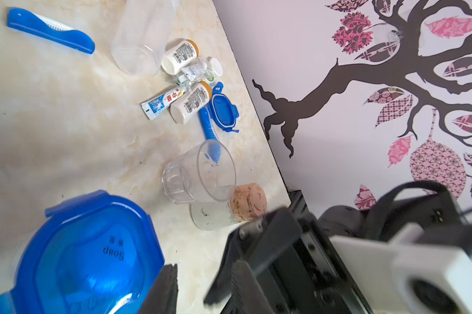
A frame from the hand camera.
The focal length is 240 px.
Estimate the distance between the camera and the lid located at (91, 263).
Approximately 13.7 centimeters

Exercise: find the lateral displacement from the fingertips to the lid located at (91, 263).
Left by 6.4 centimeters

Straight-line distance, gripper fingertips to the labelled bottle located at (193, 100)?
Approximately 38.1 centimeters

How far left/right must the TCP travel to sit in line with the toothpaste tube located at (155, 106)?
Left by 7.9 centimeters

